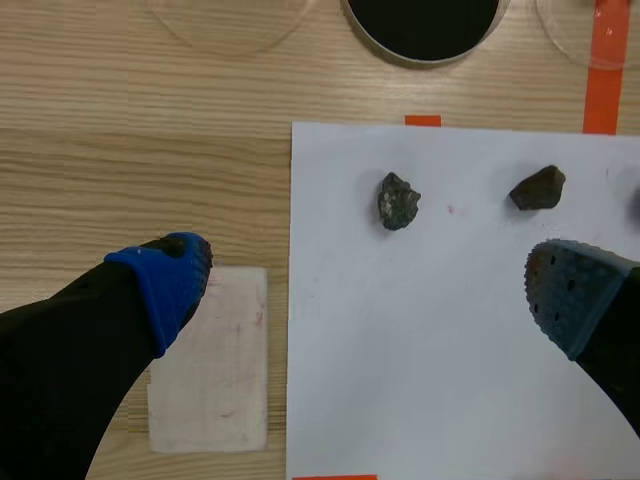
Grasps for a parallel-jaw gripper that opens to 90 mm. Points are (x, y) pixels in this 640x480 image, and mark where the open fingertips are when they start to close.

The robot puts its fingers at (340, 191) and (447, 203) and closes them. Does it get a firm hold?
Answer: Yes

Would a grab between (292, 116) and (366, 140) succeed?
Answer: No

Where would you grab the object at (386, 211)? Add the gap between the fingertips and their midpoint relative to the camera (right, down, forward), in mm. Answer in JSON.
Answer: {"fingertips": [[357, 192], [428, 213]], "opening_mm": 40, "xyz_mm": [38, -24, 212]}

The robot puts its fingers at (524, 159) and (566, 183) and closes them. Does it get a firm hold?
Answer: Yes

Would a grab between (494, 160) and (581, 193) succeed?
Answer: Yes

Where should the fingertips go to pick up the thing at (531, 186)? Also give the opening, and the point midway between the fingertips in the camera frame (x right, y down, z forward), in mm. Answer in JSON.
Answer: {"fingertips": [[530, 233], [543, 142]], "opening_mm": 50, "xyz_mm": [119, -33, 217]}

